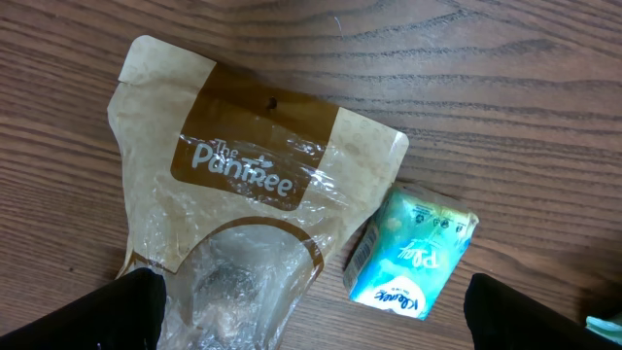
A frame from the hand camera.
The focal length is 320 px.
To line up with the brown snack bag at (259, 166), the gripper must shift left.
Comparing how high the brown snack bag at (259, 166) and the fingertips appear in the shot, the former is higher.
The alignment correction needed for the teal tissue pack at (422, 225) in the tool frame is 2.4 inches to the right and 1.1 inches down.
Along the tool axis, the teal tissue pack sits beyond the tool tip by 2.8 inches.
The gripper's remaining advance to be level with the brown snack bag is 3.2 inches.
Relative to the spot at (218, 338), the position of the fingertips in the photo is higher.
